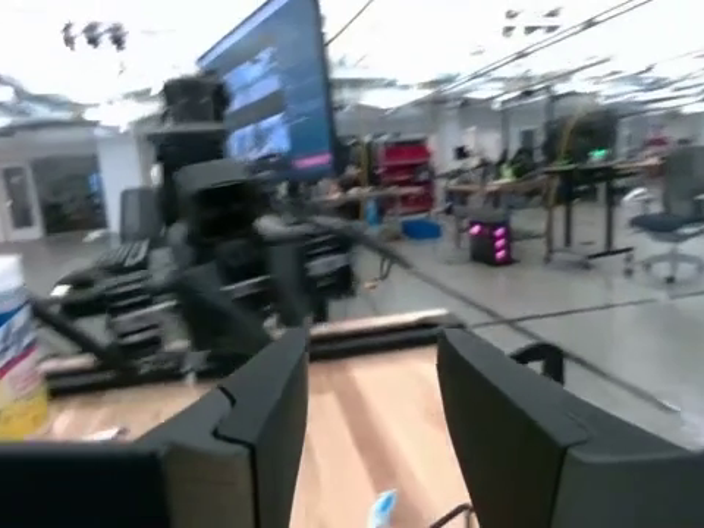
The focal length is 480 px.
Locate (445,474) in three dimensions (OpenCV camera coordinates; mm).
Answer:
(85, 193, 439)

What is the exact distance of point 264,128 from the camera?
1183 mm

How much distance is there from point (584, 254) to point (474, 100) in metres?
2.326

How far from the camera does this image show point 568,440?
6.0cm

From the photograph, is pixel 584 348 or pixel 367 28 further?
pixel 367 28

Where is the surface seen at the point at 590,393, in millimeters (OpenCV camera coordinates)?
(1161, 634, 2372)

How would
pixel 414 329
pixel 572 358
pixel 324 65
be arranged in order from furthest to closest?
pixel 572 358, pixel 324 65, pixel 414 329

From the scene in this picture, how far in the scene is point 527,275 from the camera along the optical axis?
4631 mm

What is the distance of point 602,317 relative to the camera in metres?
3.396

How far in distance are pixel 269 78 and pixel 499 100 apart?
540.1 cm

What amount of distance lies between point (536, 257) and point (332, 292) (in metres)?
5.257

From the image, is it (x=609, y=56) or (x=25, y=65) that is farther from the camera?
(x=609, y=56)

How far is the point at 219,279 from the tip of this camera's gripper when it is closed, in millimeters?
226

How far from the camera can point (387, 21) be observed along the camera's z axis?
565.6 centimetres

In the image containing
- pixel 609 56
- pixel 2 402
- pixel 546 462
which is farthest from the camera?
pixel 609 56

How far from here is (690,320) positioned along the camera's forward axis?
10.583ft

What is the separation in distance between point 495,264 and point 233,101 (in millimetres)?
4191

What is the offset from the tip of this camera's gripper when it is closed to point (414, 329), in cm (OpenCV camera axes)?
(9.7, 8.9, 68.5)

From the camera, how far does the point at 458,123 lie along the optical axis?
6.010 m

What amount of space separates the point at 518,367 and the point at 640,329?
11.755 feet

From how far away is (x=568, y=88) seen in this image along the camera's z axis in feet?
18.767

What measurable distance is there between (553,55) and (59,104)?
5.515 m

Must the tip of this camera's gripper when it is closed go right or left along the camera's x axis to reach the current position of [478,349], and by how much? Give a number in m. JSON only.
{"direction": "right", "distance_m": 0.019}

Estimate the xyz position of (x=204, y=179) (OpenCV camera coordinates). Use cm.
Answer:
(-10.2, -5.8, 32.3)

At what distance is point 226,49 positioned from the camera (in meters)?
1.263

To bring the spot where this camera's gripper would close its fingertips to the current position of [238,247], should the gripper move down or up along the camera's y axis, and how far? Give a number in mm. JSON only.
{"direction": "up", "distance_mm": 31}

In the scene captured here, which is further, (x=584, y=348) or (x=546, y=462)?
(x=584, y=348)
